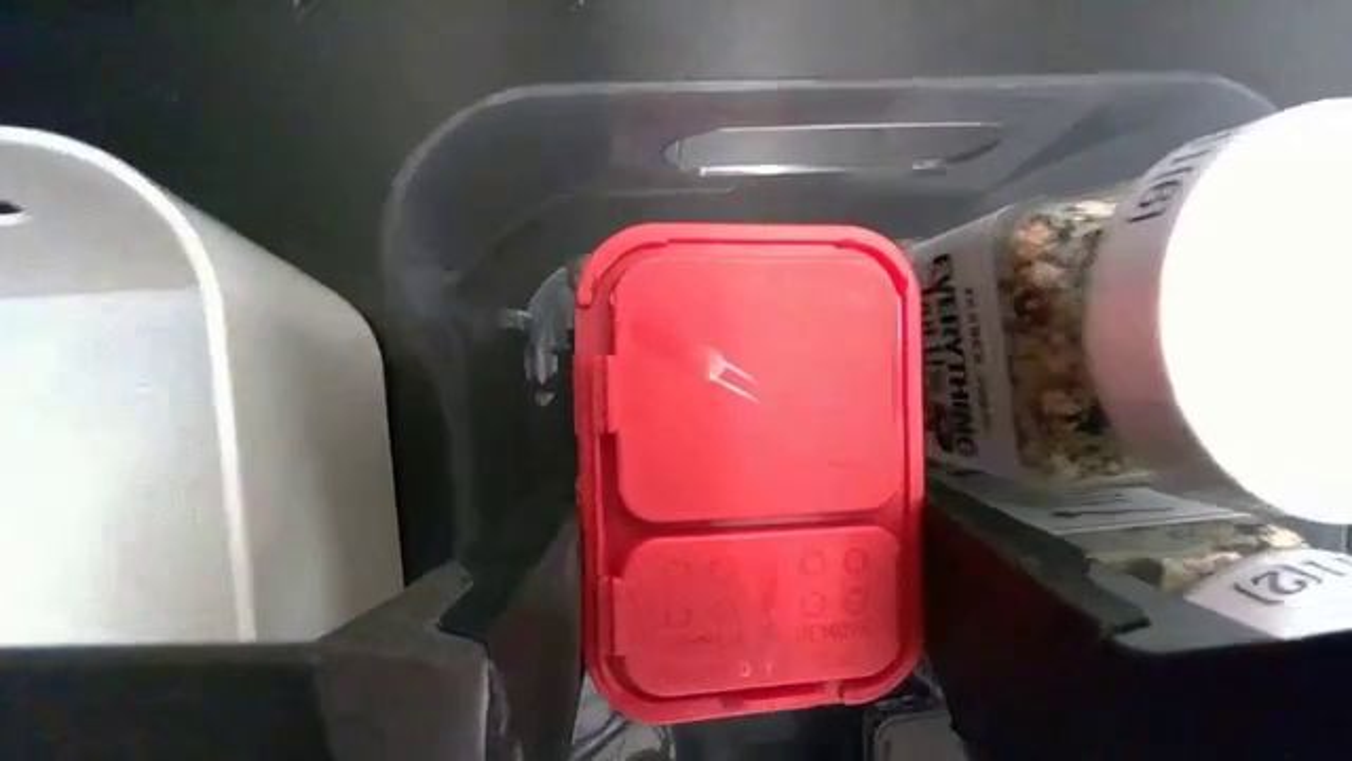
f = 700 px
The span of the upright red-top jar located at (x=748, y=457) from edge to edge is 4.5 cm.
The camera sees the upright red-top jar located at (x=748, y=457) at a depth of 8.7 cm.
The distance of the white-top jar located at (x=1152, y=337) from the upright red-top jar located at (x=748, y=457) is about 4.5 cm.
